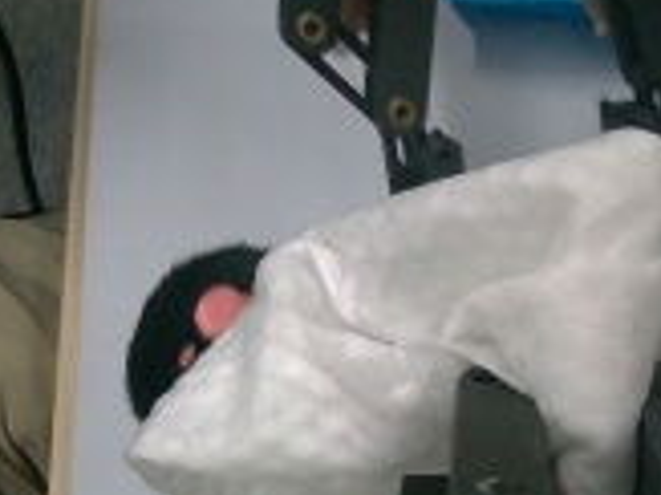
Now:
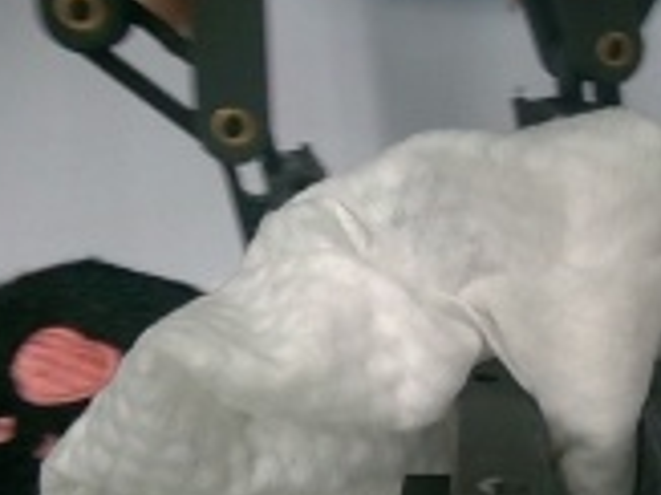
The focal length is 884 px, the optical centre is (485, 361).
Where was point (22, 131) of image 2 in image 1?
[168, 169]
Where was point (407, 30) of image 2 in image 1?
[490, 100]
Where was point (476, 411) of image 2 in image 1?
on the gripper
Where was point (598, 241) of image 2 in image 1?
moved
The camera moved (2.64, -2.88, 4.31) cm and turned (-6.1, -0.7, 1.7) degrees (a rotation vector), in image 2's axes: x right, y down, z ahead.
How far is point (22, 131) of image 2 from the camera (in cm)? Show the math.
In image 1: (168, 169)
Lens distortion: small
Without the rotation = (168, 169) rotated by (6.1, 0.7, -1.7) degrees = (164, 79)
Parallax in x = 164 - 22 = 142 px
Pixels from centre = 164 - 485 = -321 px
Depth = (focal length × move right - pixels from centre × move ahead) / parallax = (884 × 2.64 - (-321) × 4.31) / 142 = (2333.76 - (-1383.51)) / 142 = 3717.27 / 142 = 26.2 cm
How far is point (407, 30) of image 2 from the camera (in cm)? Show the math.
In image 1: (490, 100)
Lens distortion: small
Without the rotation = (490, 100) rotated by (6.1, 0.7, -1.7) degrees = (492, -6)
Parallax in x = 492 - 407 = 85 px
Pixels from centre = 492 - 485 = 7 px
Depth = (focal length × move right - pixels from centre × move ahead) / parallax = (884 × 2.64 - 7 × 4.31) / 85 = (2333.76 - 30.17) / 85 = 2303.59 / 85 = 27.1 cm
